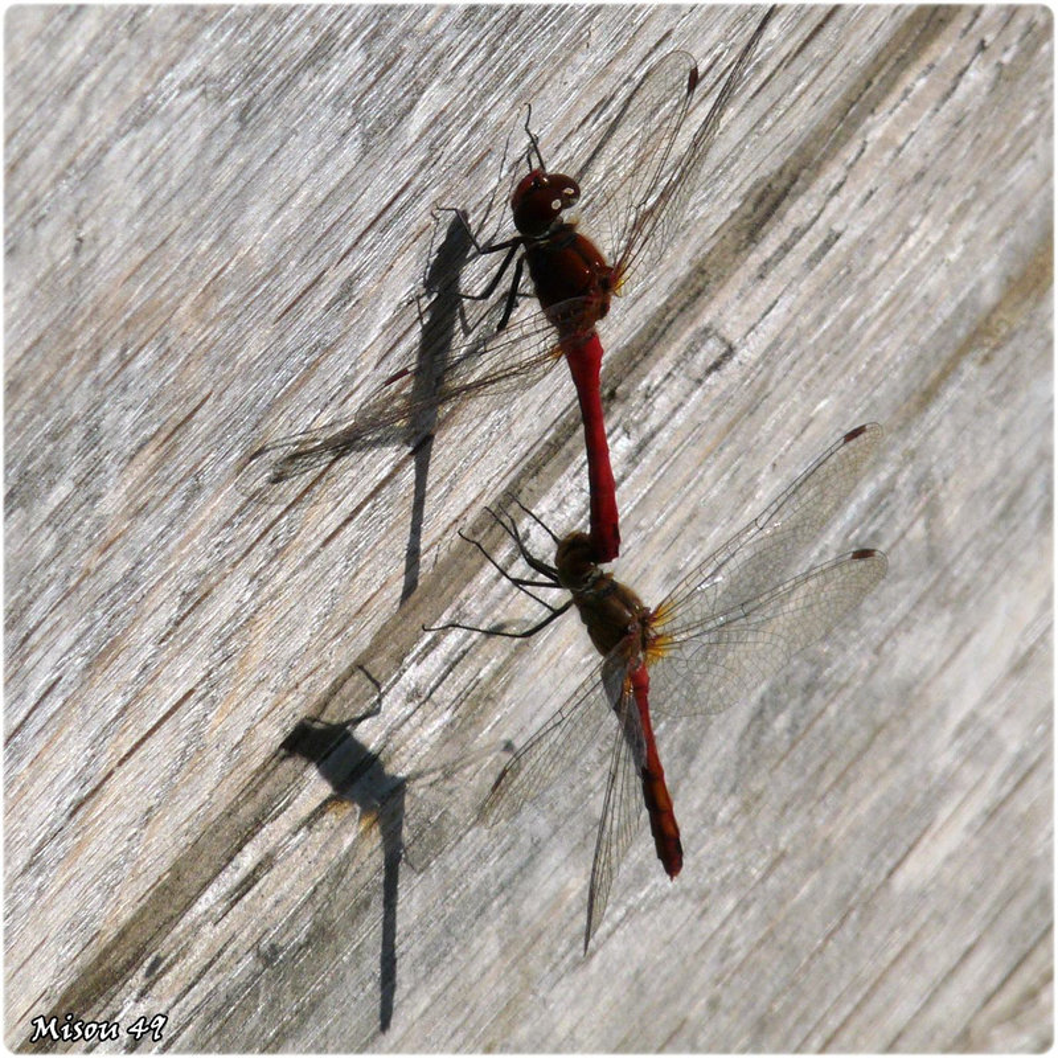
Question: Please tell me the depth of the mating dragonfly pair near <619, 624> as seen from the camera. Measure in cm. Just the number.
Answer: 13.8

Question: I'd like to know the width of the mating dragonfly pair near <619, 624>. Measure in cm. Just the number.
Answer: 5.3

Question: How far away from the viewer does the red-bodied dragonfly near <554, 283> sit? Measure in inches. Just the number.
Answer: 5.5

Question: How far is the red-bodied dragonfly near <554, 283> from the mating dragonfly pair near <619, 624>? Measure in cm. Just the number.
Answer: 3.1

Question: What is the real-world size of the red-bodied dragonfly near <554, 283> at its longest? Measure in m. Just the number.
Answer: 0.059

